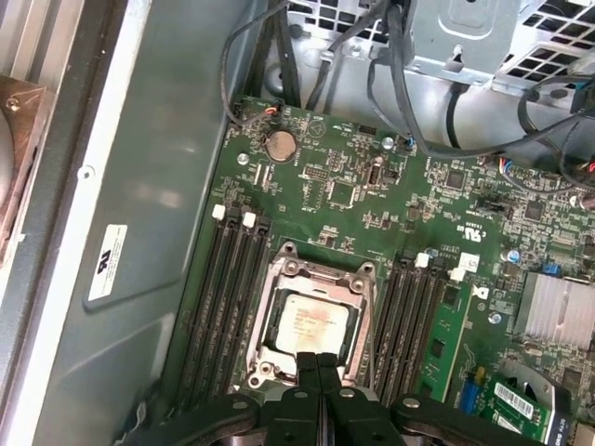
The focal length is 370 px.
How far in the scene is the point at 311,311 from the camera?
0.801ft

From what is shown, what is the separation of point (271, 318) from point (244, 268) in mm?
39

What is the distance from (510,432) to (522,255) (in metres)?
0.192

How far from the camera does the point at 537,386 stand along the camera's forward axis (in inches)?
7.66

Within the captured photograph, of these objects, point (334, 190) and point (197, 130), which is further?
point (334, 190)

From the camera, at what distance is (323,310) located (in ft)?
0.801

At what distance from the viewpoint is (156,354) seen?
0.245 m

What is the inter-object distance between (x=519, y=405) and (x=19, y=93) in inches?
15.41

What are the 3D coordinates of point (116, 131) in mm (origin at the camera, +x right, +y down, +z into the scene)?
(-52, -28, 108)

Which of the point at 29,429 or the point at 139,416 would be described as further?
the point at 139,416

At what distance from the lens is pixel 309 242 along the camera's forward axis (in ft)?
0.833

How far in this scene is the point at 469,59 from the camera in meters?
0.174

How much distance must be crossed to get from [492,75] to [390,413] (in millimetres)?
159

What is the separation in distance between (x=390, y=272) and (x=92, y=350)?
18.0 cm

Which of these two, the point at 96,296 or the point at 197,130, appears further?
the point at 197,130

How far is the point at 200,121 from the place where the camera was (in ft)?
0.689

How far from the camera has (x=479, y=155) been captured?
246 mm

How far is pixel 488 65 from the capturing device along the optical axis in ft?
0.571

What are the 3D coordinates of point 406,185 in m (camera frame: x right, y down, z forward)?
(0.077, -0.029, 0.254)

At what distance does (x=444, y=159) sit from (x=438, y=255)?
0.067 meters

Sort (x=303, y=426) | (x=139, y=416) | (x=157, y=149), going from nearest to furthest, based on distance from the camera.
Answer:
(x=303, y=426) → (x=157, y=149) → (x=139, y=416)

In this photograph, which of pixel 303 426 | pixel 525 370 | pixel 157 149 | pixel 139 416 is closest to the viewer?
pixel 303 426

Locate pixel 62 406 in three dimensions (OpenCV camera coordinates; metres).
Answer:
(-0.093, 0.071, 0.145)
